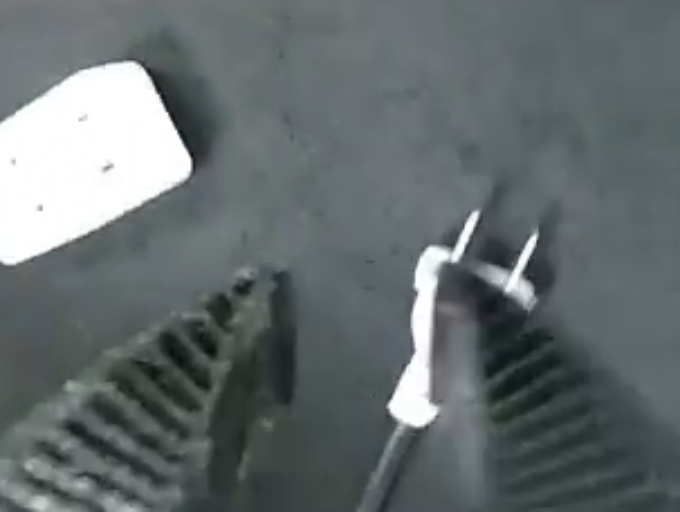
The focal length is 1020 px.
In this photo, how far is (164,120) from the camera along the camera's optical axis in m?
0.222

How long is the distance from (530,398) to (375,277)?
0.430 ft

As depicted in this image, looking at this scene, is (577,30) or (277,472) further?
(277,472)

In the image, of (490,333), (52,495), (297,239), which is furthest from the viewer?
(297,239)

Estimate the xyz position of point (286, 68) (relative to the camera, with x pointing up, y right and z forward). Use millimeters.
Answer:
(42, -12, 226)

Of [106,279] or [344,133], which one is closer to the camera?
[344,133]

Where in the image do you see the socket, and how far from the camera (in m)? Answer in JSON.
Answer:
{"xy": [72, 160], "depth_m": 0.233}

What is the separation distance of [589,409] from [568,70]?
119mm

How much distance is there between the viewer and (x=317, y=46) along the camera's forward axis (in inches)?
8.76

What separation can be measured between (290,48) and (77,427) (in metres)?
0.140

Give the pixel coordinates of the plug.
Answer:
(425, 333)

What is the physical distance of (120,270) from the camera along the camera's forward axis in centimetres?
25.6

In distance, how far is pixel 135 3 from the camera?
0.768 ft

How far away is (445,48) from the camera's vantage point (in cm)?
21.3

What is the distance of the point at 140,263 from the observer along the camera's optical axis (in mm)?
254

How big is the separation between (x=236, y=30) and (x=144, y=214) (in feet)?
0.171

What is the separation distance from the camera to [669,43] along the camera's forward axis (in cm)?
19.8

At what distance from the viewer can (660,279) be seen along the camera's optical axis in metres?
0.212

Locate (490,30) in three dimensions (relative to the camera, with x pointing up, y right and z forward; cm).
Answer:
(4.7, 3.1, 20.9)
